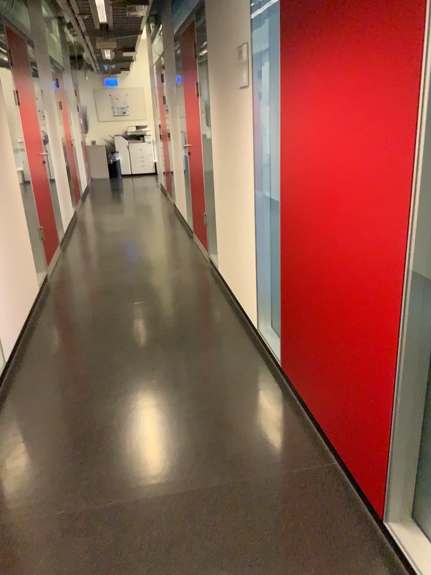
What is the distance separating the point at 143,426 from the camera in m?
2.25

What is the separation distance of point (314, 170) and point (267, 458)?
1.19 m

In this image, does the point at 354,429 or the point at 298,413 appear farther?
the point at 298,413

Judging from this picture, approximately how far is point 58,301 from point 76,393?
1.47m

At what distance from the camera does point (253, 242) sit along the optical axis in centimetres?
280

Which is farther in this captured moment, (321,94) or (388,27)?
(321,94)

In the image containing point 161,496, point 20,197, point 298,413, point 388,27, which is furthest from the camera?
point 20,197

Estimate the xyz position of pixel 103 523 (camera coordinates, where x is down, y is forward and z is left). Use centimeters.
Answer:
(88, 173, 40)

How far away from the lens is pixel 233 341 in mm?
3037

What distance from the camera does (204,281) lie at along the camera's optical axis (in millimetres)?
4195

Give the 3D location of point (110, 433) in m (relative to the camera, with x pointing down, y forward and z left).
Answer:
(0.71, 2.22, 0.49)

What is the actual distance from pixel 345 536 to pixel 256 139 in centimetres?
191

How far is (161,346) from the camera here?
3.04 metres

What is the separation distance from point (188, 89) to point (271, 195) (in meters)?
2.41

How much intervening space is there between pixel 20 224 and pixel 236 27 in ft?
6.30

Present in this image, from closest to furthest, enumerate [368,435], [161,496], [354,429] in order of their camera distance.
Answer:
[368,435] → [354,429] → [161,496]

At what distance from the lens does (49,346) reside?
3109 millimetres

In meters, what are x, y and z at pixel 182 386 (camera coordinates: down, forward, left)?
(0.57, 2.57, 0.18)

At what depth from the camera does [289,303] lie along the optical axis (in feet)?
7.54

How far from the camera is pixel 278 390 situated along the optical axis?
2.47 metres

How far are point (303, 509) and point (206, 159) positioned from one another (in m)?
3.16

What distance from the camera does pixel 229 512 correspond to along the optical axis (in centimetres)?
175

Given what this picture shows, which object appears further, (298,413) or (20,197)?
(20,197)
